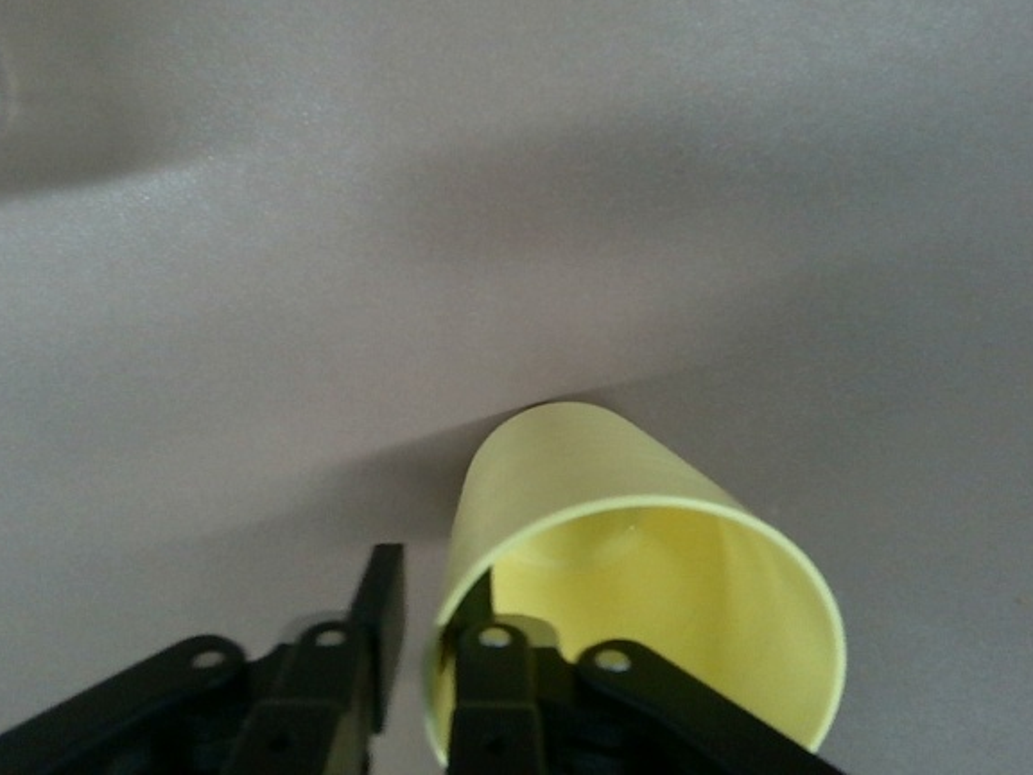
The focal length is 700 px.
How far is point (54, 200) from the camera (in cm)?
18.1
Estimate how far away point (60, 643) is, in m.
0.213
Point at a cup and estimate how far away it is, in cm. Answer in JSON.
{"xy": [603, 540], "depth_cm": 20.6}
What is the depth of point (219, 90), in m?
0.177
